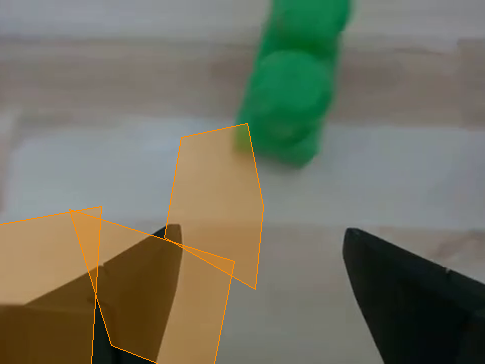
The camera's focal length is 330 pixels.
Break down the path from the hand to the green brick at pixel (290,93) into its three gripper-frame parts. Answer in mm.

Right: 8 millimetres, up: 45 millimetres, forward: 17 millimetres.

